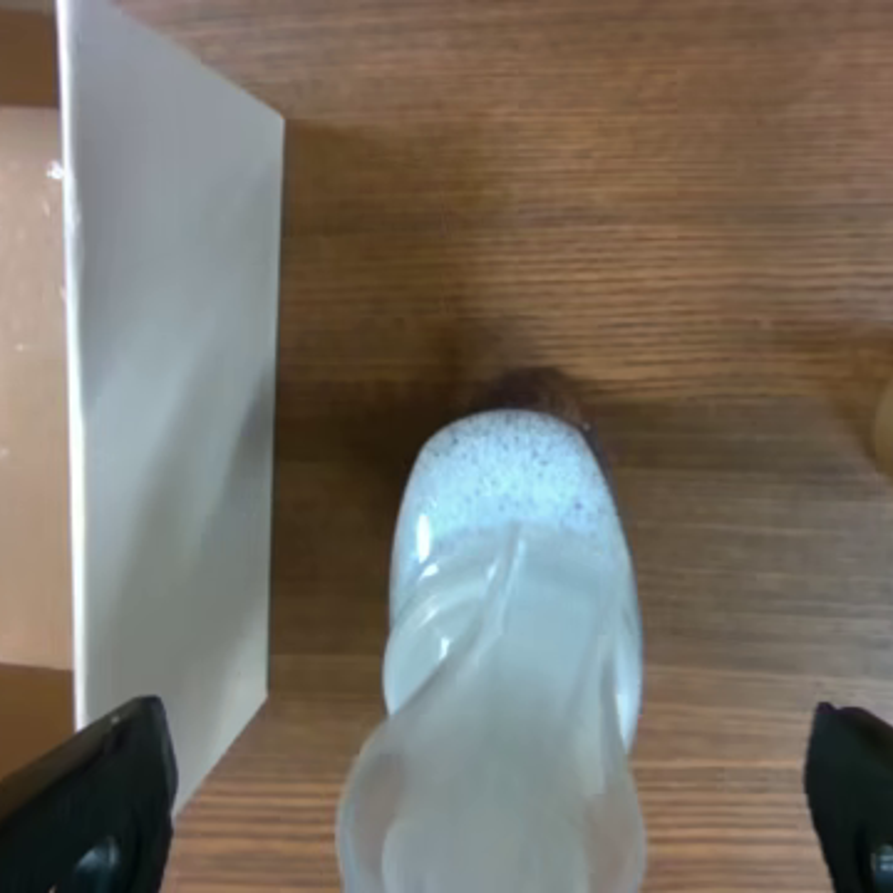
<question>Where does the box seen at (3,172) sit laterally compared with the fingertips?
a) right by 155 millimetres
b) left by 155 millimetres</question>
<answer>b) left by 155 millimetres</answer>
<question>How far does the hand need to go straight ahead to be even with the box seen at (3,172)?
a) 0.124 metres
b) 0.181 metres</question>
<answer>b) 0.181 metres</answer>
